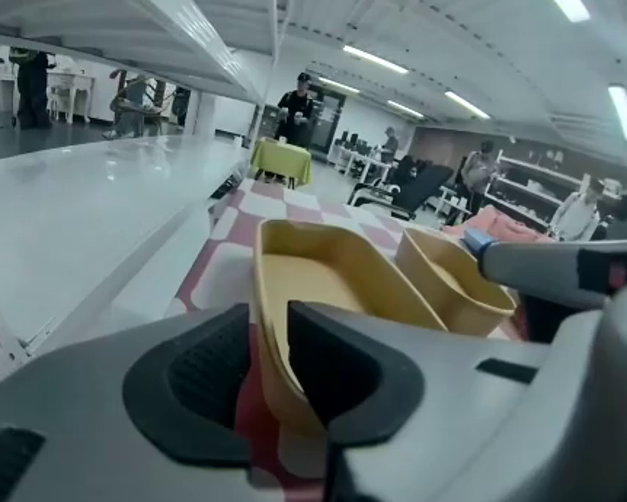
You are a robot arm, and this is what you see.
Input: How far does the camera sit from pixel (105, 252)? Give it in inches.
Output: 9.1 in.
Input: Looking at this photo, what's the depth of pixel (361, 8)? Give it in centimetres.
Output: 191.2 cm.
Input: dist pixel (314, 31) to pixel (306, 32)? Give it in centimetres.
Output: 17.1 cm.
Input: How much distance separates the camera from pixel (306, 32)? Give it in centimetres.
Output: 283.5 cm.
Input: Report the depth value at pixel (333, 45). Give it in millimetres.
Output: 3047 mm.
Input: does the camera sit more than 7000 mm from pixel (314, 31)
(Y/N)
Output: N.
